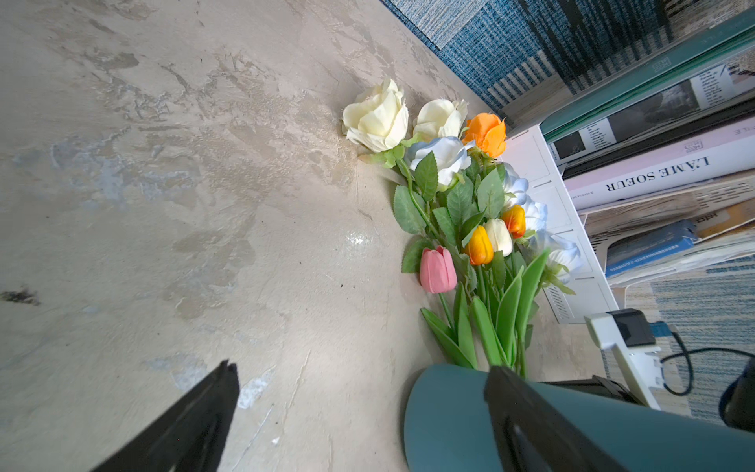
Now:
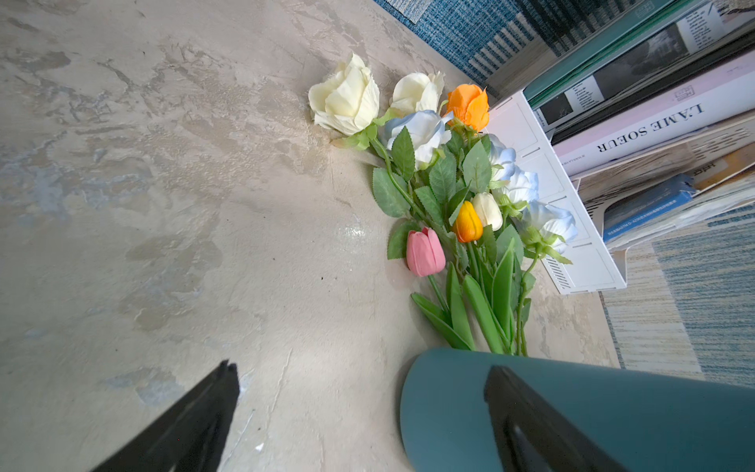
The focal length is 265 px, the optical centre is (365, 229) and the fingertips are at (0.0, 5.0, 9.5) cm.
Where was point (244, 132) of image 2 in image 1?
[282, 140]
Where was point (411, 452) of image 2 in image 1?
[411, 461]
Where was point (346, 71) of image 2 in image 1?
[383, 95]
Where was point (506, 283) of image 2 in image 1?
[512, 307]
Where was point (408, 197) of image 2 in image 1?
[425, 216]
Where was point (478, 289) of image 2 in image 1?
[484, 311]
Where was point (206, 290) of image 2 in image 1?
[239, 285]
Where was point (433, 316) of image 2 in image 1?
[440, 332]
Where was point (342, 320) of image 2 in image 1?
[357, 328]
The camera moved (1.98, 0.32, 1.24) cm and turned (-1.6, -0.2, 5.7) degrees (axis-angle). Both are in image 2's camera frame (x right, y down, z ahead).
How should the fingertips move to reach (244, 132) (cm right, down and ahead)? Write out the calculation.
Match in image 1: (282, 140)
Lens distortion: small
Corrected for the turn = (282, 140) rotated by (1.6, 0.2, -5.7) degrees = (273, 141)
Parallax in x = 273 - 244 = 29 px
Pixels from centre = 273 - 365 = -92 px
Depth = (focal length · move right - pixels from centre · move ahead) / parallax = (265 · 1.98 - (-92) · 1.24) / 29 = (524.7 - (-114.08)) / 29 = 638.78 / 29 = 22.0 cm
Right of the camera ≈ -10.0 cm
Down from the camera ≈ -7.6 cm
From the fingertips = (right, down, depth) - fingertips = (-10.0, -7.6, 22.0) - (0.0, 5.0, 9.5) = (-10.0, -12.6, 12.5) cm
If I closed now, would that point be between the fingertips? no
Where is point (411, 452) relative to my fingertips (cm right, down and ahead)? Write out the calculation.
Match in image 1: (411, 461)
Lens distortion: small
Corrected for the turn = (411, 461) rotated by (1.6, 0.2, -5.7) degrees = (433, 443)
Parallax in x = 433 - 411 = 22 px
Pixels from centre = 433 - 365 = 68 px
Depth = (focal length · move right - pixels from centre · move ahead) / parallax = (265 · 1.98 - 68 · 1.24) / 22 = (524.7 - 84.32) / 22 = 440.38 / 22 = 20.0 cm
Right of the camera ≈ 3.5 cm
Down from the camera ≈ 15.8 cm
From the fingertips = (right, down, depth) - fingertips = (3.5, 15.8, 20.0) - (0.0, 5.0, 9.5) = (3.5, 10.8, 10.5) cm
If I closed now, would that point be between the fingertips? no
